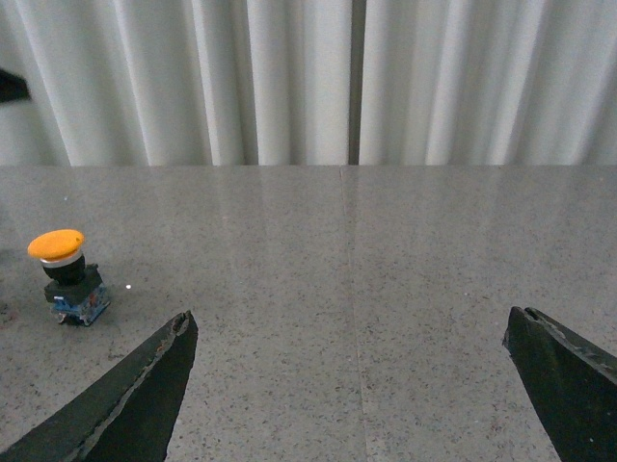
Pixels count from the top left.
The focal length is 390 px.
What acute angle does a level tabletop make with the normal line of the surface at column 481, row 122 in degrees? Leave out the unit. 0
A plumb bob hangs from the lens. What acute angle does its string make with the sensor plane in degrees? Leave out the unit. 30
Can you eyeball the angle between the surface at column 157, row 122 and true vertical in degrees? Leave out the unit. 4
